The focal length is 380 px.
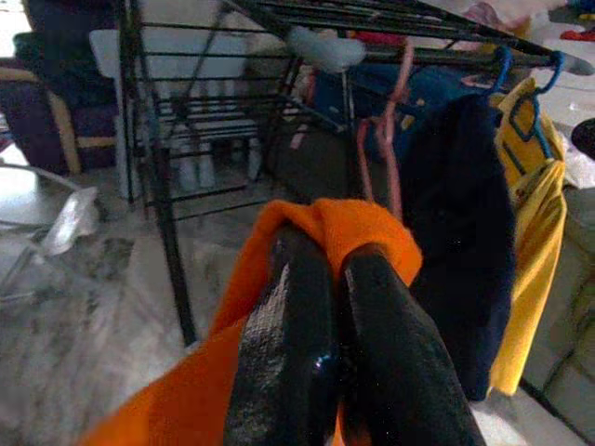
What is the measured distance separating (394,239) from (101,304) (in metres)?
1.142

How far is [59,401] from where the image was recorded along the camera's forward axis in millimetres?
820

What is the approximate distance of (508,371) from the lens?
0.675 meters

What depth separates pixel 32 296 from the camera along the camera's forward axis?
3.338 ft

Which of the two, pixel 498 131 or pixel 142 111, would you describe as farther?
pixel 142 111

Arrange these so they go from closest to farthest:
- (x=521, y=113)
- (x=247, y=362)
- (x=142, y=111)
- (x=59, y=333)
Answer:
(x=247, y=362) → (x=521, y=113) → (x=142, y=111) → (x=59, y=333)

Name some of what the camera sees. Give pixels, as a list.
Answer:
- dark navy garment (456,242)
- blue hanger (530,103)

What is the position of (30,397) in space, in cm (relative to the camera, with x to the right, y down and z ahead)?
(-59.5, 38.4, 81.9)

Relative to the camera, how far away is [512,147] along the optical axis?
624 millimetres

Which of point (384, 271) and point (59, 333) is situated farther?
point (59, 333)

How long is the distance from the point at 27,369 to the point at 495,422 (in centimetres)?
113.0

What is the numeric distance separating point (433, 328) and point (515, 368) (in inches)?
29.43

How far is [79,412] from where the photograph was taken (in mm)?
808

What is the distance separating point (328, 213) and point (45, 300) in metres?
1.198

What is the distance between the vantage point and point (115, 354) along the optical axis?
92.7 cm

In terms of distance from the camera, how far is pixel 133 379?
2.889 ft

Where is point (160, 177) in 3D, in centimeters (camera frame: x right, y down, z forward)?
(-30.1, -9.6, 80.1)

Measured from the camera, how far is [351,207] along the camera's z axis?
3.46 inches
